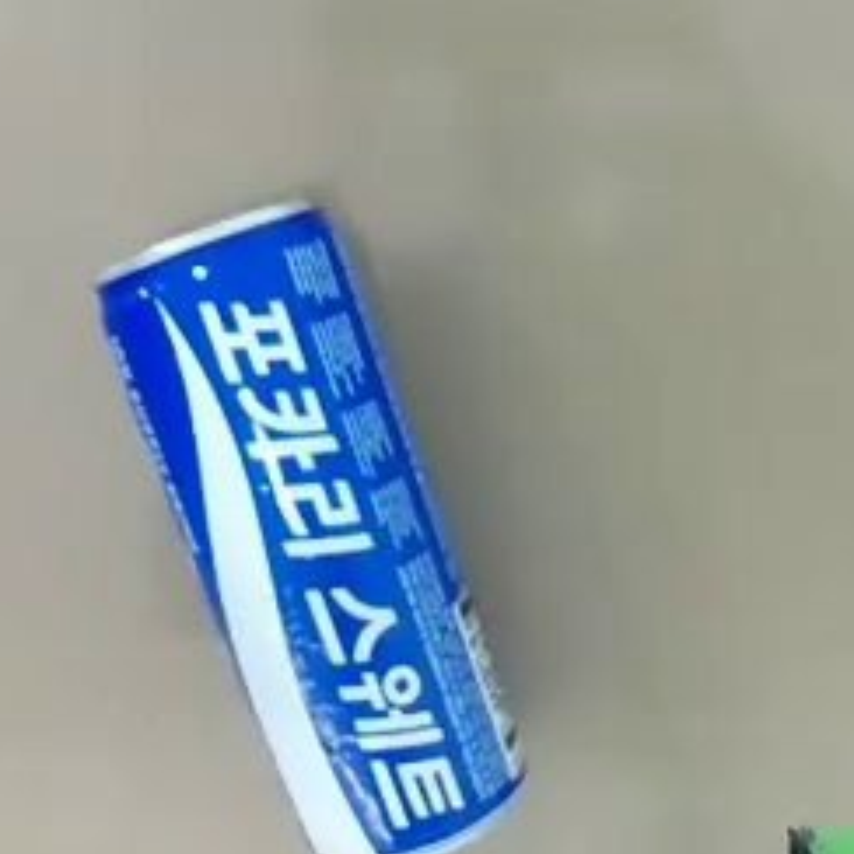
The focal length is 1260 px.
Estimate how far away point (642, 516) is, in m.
0.28
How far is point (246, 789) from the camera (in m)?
0.31
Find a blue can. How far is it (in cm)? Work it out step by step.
Pixel: (236, 323)
Endpoints: (205, 583), (432, 500)
Apparent size = sqrt((432 - 205)**2 + (583 - 500)**2) = 242 px
True size ~ 4.8 cm
Distance from the camera = focal length * true size / apparent size = 1260 * 4.8 / 242 = 25.0 cm
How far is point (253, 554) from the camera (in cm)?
24.1
